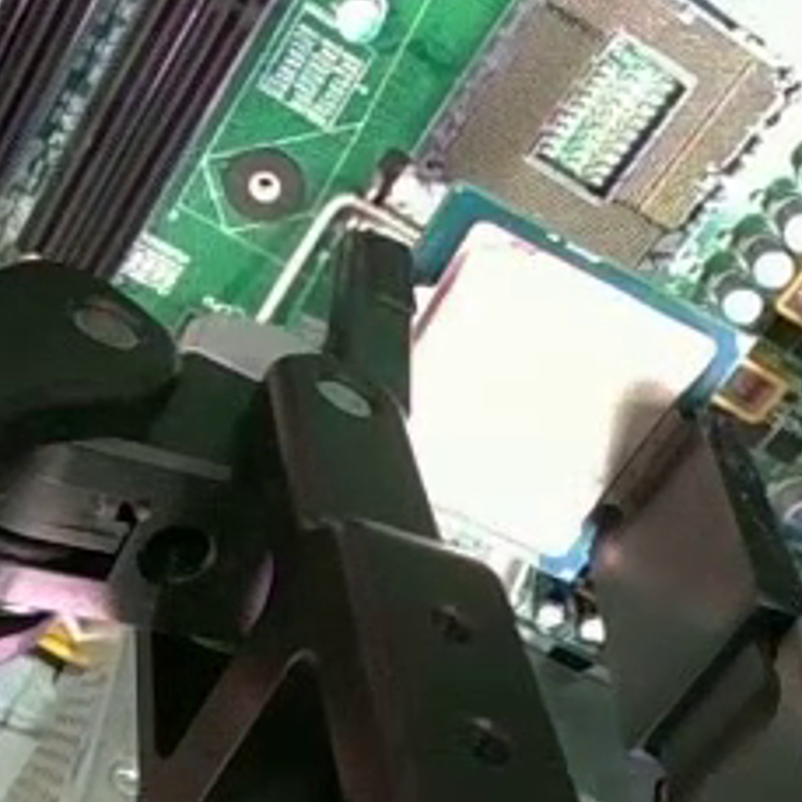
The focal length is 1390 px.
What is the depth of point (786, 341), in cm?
22.7
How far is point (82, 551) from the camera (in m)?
0.11
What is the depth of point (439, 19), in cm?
19.9
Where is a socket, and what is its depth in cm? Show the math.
Location: (611, 82)
Endpoints: (501, 37), (710, 177)
Size in pixels = √((710 - 501)² + (177 - 37)²) = 252 px
Physical size ≈ 3.8 cm
Distance from the camera = focal length × physical size / size in pixels = 1390 × 3.8 / 252 = 21.0 cm
